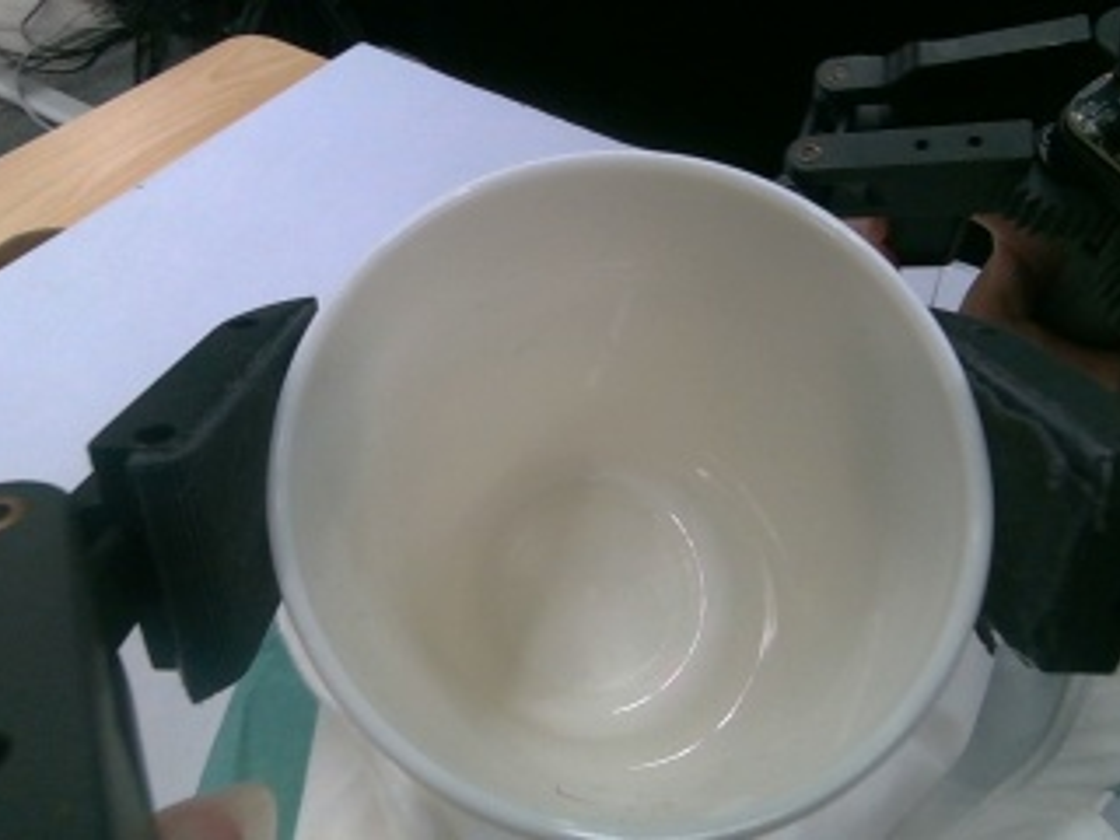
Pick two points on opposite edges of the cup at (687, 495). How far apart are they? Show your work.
Real size ≈ 7.8 cm
Edges: (271, 495), (988, 495)
Size in pixels = 988 - 271 = 717 px
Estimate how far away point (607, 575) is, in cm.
12.5
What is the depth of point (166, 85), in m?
0.485
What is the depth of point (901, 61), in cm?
16.9
